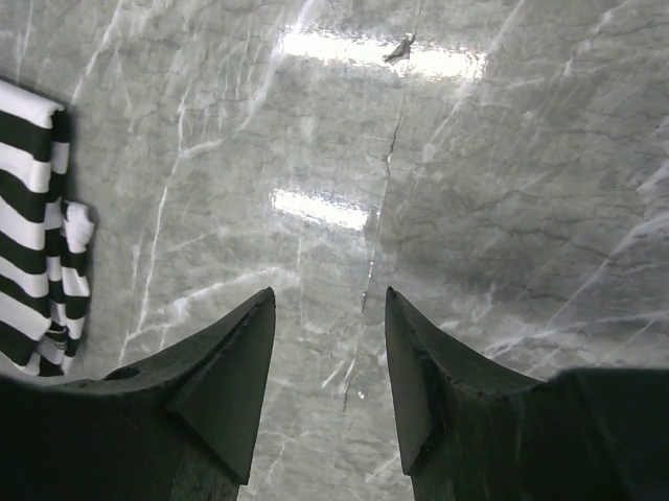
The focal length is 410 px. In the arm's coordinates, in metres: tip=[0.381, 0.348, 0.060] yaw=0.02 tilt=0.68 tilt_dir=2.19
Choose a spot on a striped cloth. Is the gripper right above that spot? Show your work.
Striped cloth: at (45, 230)
Where the gripper would land: (372, 261)
Gap right in the picture ≈ -0.202 m
Gap up in the picture ≈ -0.002 m
Picture right, in the arm's axes = (cos(yaw), sin(yaw)) = (cos(0.02), sin(0.02)) = (1.000, 0.020)
Picture up, in the arm's axes = (-sin(yaw), cos(yaw)) = (-0.020, 1.000)
Move = gap right × picture right + gap up × picture up = -0.202 × (1.000, 0.020) + (-0.002) × (-0.020, 1.000) = (-0.202, -0.006) m
New position = tip + move = (0.381, 0.348) + (-0.202, -0.006) = (0.179, 0.342) m
Distance to move = √((-0.202)² + (-0.006)²) = 0.202 m
Lined up (within 0.02 m)? 0.202 ≥ 0.02, so no
